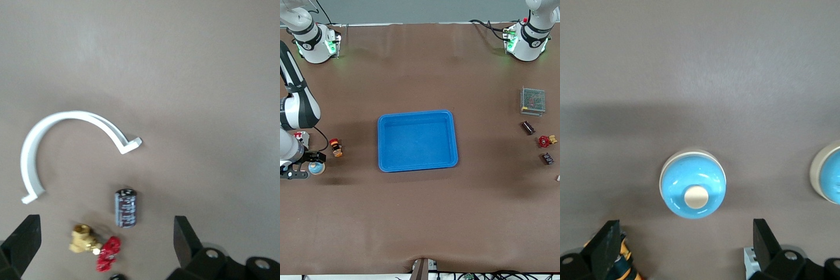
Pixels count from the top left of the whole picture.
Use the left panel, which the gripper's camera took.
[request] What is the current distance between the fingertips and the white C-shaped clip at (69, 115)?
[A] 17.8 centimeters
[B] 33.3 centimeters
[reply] A
